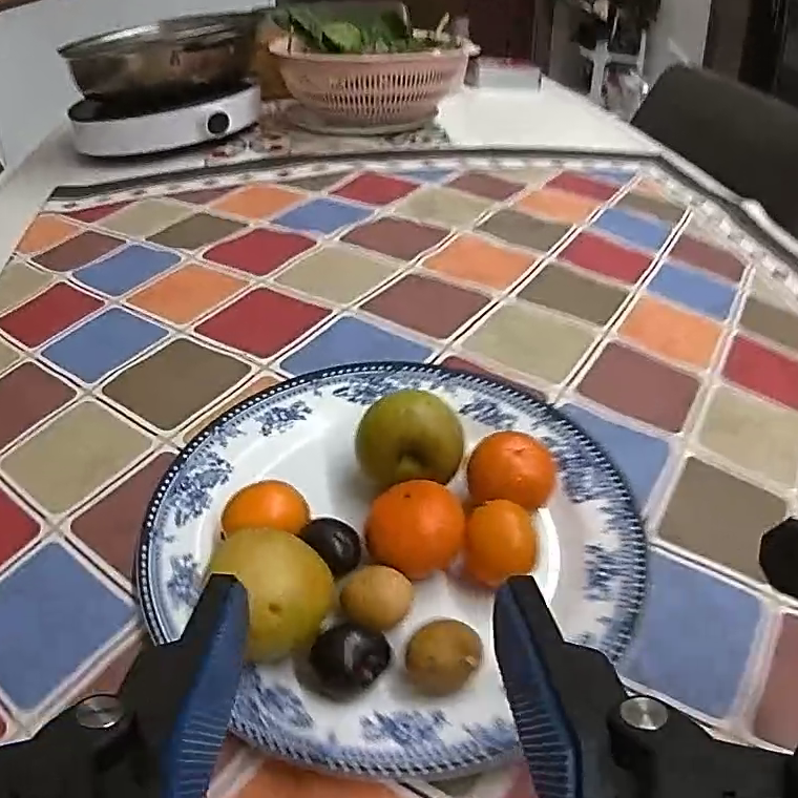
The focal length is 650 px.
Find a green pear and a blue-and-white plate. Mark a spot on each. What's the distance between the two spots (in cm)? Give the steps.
Green pear: pixel (407, 435), depth ≈ 26.6 cm
Blue-and-white plate: pixel (600, 545), depth ≈ 25.8 cm
Offset across the image ≈ 9.4 cm
Depth offset = 26.6 − 25.8 = 0.8 cm
Distance = √(offset across the image² + depth offset²) = √(9.4² + 0.8²) = 9.4 cm
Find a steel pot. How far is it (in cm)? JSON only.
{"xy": [169, 78], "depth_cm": 61.4}
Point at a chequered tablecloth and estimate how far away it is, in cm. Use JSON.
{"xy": [484, 261], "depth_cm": 46.3}
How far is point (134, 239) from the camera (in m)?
0.508
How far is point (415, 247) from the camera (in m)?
0.479
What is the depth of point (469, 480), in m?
0.269
